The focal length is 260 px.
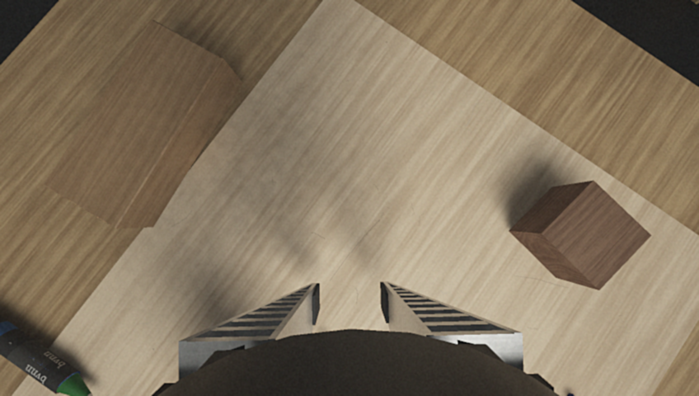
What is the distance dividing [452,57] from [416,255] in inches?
5.38

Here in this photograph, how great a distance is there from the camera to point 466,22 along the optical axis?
18.1cm

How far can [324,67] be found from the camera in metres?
0.177

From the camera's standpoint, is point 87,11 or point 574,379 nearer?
point 574,379

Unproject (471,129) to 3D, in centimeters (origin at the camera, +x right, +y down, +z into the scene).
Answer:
(8.1, -4.6, 17.3)

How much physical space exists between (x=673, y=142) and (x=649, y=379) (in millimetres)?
152

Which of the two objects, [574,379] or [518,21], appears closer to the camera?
[574,379]

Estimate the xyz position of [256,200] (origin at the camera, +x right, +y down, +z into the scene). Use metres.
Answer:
(-0.061, 0.002, 0.171)

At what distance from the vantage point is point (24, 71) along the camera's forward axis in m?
0.181

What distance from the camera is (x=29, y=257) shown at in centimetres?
17.1

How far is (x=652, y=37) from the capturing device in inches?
42.70

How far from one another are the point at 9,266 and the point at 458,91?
1.042ft

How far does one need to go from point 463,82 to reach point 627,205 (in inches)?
5.20

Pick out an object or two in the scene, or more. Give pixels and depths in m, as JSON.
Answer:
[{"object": "block", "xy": [580, 233], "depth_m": 0.139}, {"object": "marker", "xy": [39, 361], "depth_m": 0.154}]

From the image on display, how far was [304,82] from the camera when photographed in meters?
0.177

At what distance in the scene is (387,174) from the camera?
0.171 m

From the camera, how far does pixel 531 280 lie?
16.5cm
